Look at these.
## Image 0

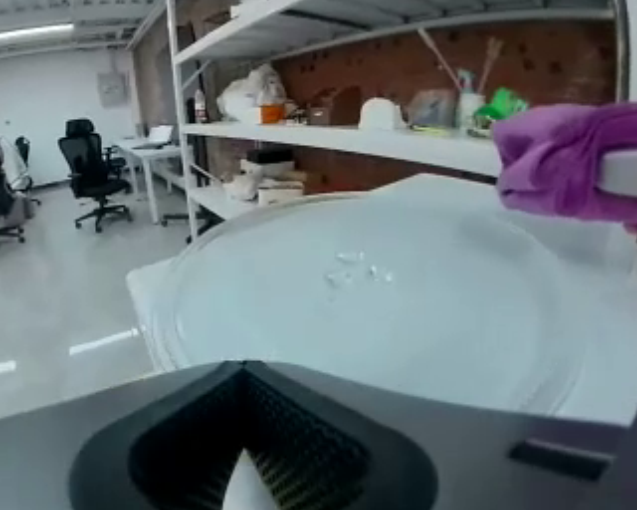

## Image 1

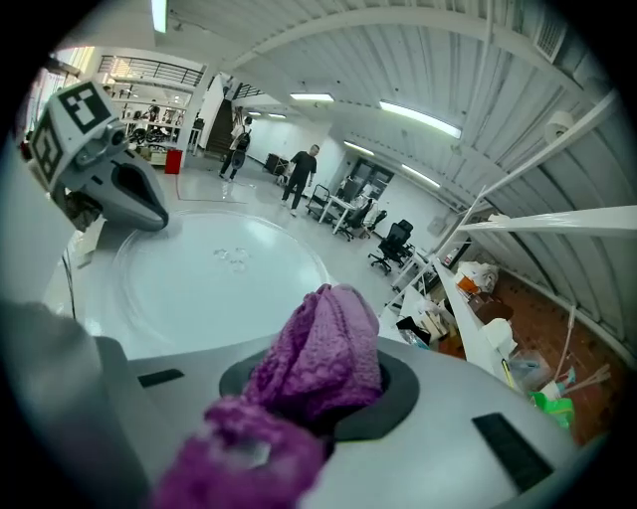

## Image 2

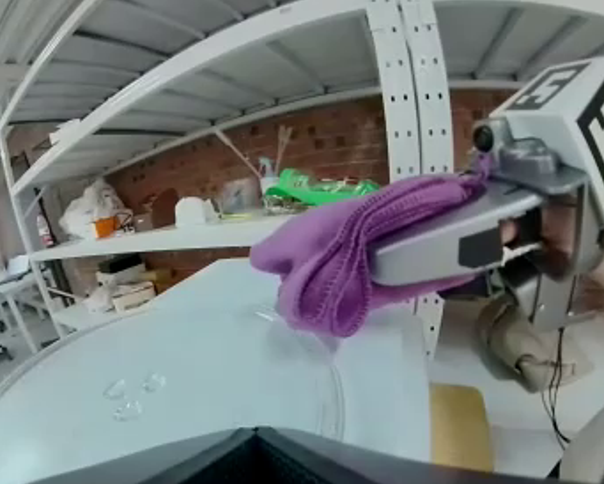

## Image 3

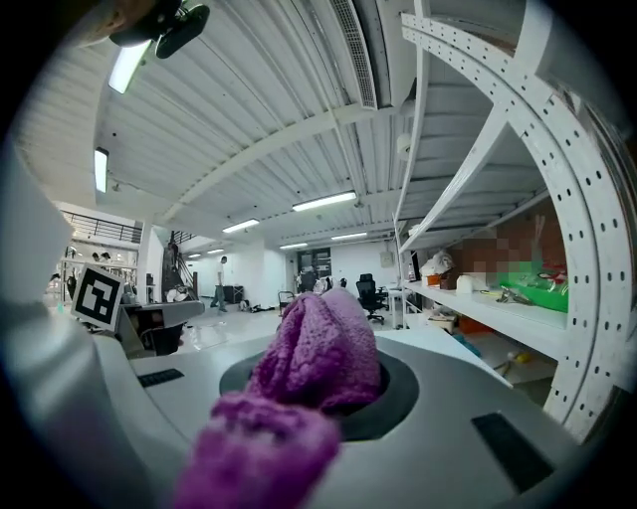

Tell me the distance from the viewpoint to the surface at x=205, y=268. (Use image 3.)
Depth: 5.62 m.

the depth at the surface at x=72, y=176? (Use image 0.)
Roughly 2.32 m.

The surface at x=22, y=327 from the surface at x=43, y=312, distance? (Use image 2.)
Around 1.28 m, point to point.

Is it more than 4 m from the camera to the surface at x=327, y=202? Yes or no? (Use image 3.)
No.

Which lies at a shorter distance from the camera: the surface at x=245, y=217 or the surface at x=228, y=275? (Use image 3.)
The surface at x=245, y=217.

